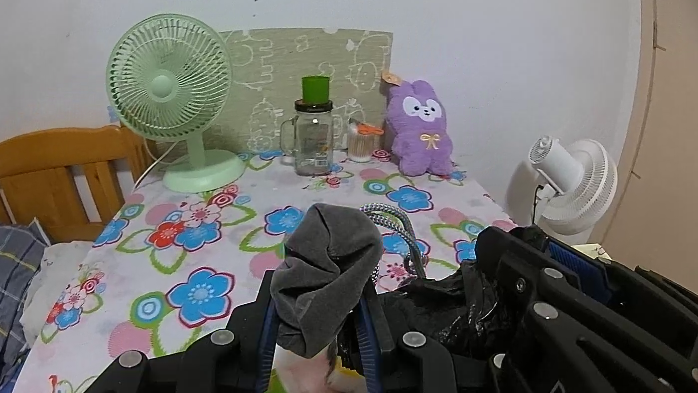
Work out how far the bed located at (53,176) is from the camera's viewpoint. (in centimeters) 63.3 centimeters
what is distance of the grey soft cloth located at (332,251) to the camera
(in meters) 0.101 meters
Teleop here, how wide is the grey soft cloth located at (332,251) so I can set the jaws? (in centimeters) 2.9 centimeters
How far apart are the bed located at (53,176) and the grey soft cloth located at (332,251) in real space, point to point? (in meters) 0.921 meters
